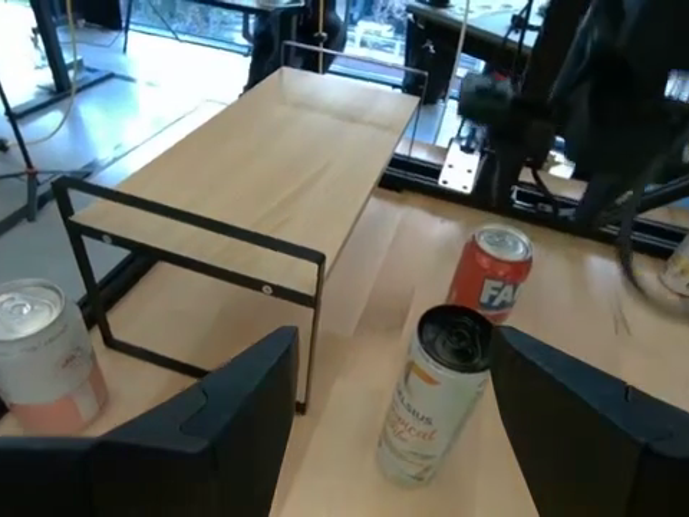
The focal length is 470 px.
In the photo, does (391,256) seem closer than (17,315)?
No

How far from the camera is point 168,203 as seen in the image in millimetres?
374

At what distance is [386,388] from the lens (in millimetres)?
438

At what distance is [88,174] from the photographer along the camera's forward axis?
2.121 meters

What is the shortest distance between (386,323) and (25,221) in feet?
6.173

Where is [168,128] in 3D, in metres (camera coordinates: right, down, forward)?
(-0.958, -0.708, 2.543)

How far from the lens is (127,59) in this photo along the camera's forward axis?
3.225 meters

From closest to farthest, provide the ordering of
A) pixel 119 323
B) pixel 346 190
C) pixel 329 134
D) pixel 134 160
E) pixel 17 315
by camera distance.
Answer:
pixel 17 315
pixel 346 190
pixel 119 323
pixel 329 134
pixel 134 160

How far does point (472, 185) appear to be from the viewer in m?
0.703

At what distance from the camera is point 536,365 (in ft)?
0.270

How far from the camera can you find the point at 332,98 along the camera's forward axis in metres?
0.578

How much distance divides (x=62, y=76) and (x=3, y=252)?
147.0cm

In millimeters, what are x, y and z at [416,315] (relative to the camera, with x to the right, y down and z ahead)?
(81, 63, 515)

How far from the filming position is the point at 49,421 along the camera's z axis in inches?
13.67

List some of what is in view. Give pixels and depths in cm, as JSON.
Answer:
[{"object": "shelf", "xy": [276, 160], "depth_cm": 44.5}]

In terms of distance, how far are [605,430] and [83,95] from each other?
325.0cm

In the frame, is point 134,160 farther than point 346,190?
Yes

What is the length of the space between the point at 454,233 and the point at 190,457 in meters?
0.616
